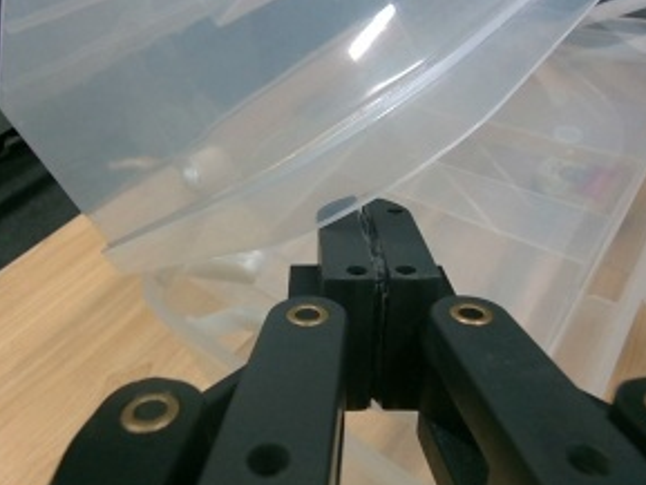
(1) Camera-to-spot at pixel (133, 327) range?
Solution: 0.331 m
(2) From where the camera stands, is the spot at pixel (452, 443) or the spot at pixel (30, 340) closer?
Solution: the spot at pixel (452, 443)
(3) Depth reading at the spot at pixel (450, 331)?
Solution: 0.073 m
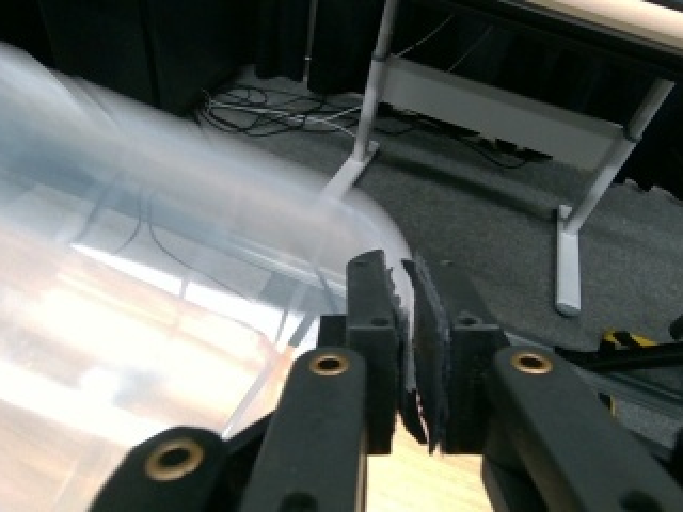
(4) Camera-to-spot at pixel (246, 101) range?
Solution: 1.829 m
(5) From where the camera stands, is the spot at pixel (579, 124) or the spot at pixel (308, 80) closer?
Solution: the spot at pixel (579, 124)
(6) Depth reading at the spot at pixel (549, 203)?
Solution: 1.656 m
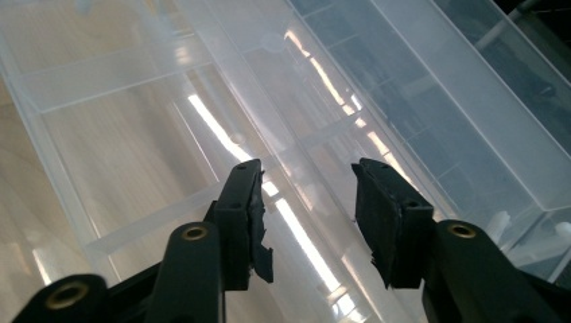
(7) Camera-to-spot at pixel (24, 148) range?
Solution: 0.250 m
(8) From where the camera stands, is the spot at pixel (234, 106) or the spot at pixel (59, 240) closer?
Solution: the spot at pixel (59, 240)
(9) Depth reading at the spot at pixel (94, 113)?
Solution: 0.277 m
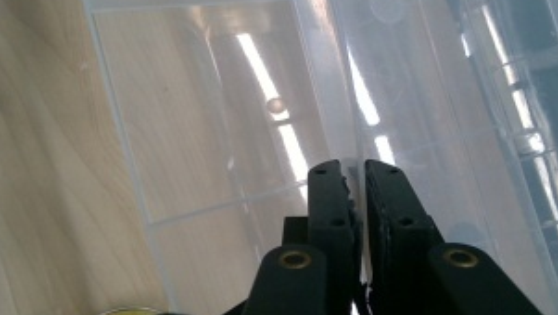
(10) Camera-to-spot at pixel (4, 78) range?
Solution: 0.259 m
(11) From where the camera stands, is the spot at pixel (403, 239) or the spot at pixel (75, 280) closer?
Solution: the spot at pixel (403, 239)
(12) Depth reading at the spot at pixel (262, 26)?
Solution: 0.320 m
